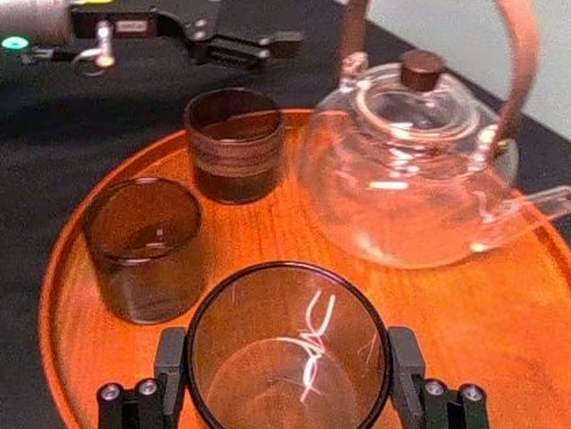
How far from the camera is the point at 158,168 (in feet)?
1.38

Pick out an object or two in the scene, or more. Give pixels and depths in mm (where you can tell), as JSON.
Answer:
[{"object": "smoky brown cylindrical glass", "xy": [288, 402]}, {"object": "round orange-brown wooden tray", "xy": [517, 315], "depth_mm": 331}]

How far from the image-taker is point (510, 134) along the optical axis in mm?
294

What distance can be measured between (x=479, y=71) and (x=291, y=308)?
1.394ft

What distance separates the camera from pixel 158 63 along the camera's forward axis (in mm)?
544

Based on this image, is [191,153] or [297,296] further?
[191,153]

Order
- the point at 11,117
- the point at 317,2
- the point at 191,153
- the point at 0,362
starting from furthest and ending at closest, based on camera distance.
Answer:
the point at 317,2, the point at 11,117, the point at 191,153, the point at 0,362

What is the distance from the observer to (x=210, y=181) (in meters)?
0.38

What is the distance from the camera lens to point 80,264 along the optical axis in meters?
0.34

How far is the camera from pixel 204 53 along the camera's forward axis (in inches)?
13.68

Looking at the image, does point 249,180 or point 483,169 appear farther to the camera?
point 249,180

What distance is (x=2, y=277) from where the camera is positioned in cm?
33.8

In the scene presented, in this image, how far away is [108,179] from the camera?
38.9cm

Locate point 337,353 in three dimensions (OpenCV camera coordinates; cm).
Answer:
(1.9, 5.2, 20.4)

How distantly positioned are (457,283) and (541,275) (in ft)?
0.19

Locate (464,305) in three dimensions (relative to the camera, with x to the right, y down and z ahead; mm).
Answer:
(110, 56, 335)

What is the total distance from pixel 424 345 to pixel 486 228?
7.8 centimetres

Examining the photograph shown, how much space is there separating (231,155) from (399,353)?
0.716 ft
